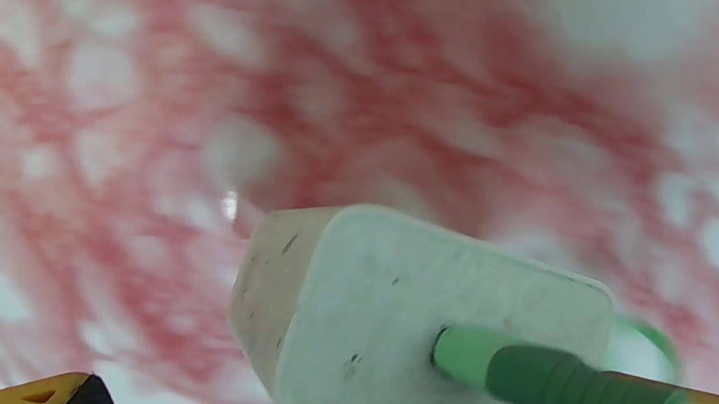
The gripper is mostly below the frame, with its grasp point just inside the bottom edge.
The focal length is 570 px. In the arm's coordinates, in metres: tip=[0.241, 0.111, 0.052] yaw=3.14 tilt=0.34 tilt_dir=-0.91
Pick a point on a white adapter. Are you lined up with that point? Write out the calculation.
White adapter: at (342, 302)
Going straight down, the gripper lands at: (348, 275)
Gap right in the image ~ 0.008 m
Gap up in the image ~ 0.028 m (as if seen from straight overhead; perspective puts the point's pixel below the landing spot)
Image right, in the arm's axes = (cos(yaw), sin(yaw)) = (cos(3.14), sin(3.14)) = (-1.000, 0.002)
Image up, in the arm's axes = (-sin(yaw), cos(yaw)) = (-0.002, -1.000)
Move = gap right * image right + gap up * image up = 0.008 * (-1.000, 0.002) + 0.028 * (-0.002, -1.000) = (-0.008, -0.028) m
New position = tip + move = (0.241, 0.111) + (-0.008, -0.028) = (0.233, 0.083) m
Length of the move = sqrt((-0.008)**2 + (-0.028)**2) = 0.029 m
Lined up (within 0.02 m)? 0.029 >= 0.02, so no
